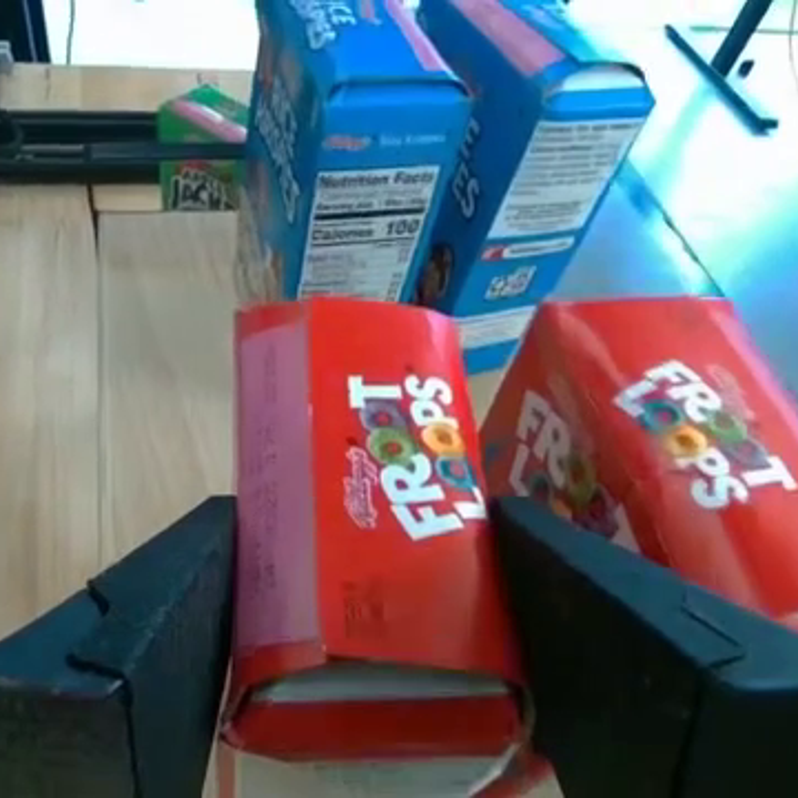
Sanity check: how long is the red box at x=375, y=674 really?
Approx. 6.4 cm
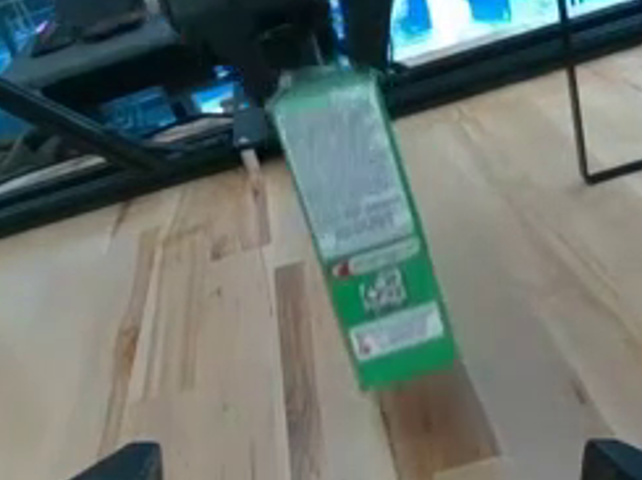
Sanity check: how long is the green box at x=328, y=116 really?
Approx. 12.3 cm
